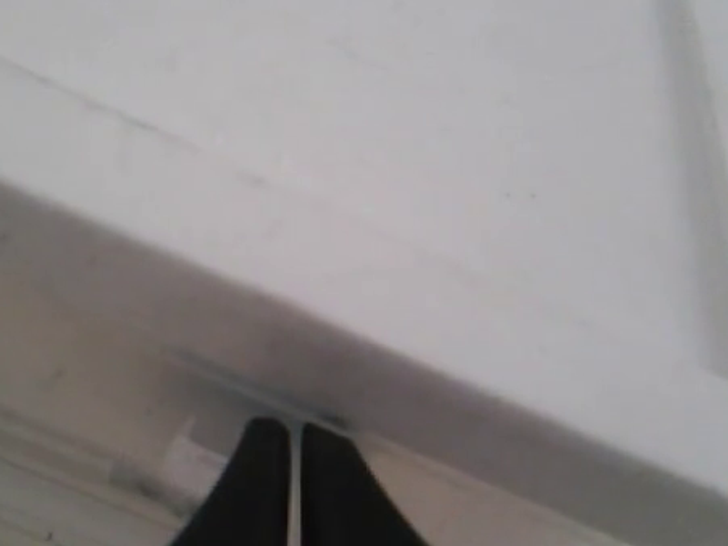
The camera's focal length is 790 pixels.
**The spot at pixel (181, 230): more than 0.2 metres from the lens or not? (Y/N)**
N

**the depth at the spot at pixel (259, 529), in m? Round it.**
0.08 metres

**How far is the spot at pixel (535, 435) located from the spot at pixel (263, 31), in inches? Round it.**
3 inches

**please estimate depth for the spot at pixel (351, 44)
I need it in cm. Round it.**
14 centimetres

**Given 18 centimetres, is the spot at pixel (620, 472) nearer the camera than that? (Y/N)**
Y

